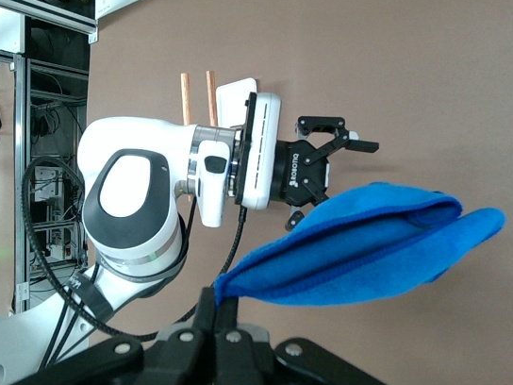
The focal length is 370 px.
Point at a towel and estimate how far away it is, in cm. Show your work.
Position in the image: (366, 242)
Endpoints: (340, 193), (372, 299)
Span in the image = sqrt((372 - 340)^2 + (299 - 193)^2) = 111 px
Actual span: about 5.8 cm
Depth = focal length * actual span / span in the image = 370 * 5.8 / 111 = 19.3 cm
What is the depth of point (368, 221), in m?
0.193
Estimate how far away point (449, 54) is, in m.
0.533
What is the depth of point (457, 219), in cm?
20.6
